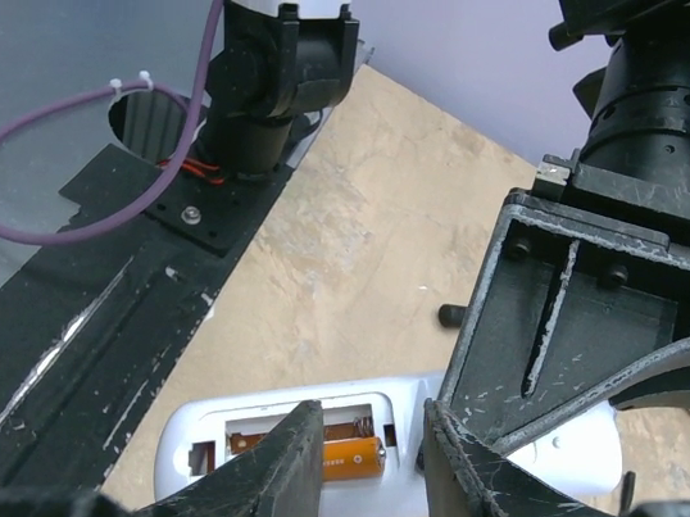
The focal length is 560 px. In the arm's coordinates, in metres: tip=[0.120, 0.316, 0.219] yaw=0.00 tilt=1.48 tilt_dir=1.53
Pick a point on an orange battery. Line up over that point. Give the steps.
Orange battery: at (353, 456)
Where the gripper would land: (349, 439)
Offset right in the image ≈ 0.001 m
Offset up in the image ≈ -0.005 m
Image right, in the arm's axes = (cos(yaw), sin(yaw)) = (cos(0.00), sin(0.00)) = (1.000, 0.000)
Image up, in the arm's axes = (-sin(yaw), cos(yaw)) = (0.000, 1.000)
Move = offset right × image right + offset up × image up = 0.001 × (1.000, 0.000) + (-0.005) × (0.000, 1.000) = (0.001, -0.005) m
Target = tip + move = (0.120, 0.316) + (0.001, -0.005) = (0.121, 0.311) m
Length of the move = √(0.001² + (-0.005)²) = 0.005 m
Already lined up (within 0.02 m)? 0.005 < 0.02, so yes
